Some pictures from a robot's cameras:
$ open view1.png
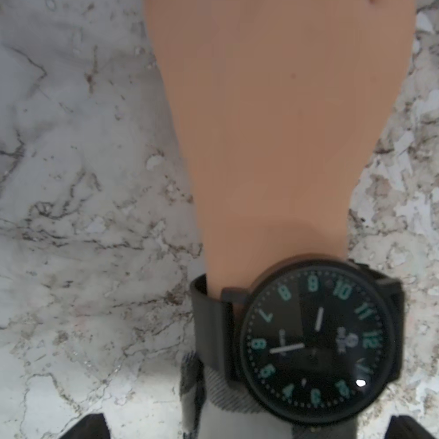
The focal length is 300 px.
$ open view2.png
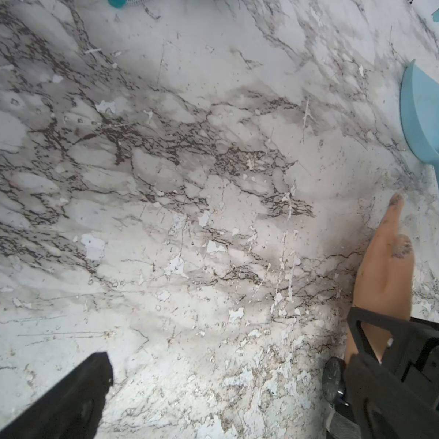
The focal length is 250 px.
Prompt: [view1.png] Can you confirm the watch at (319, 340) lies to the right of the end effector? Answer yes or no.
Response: Yes

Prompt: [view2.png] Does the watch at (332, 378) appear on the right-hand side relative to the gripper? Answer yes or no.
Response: Yes

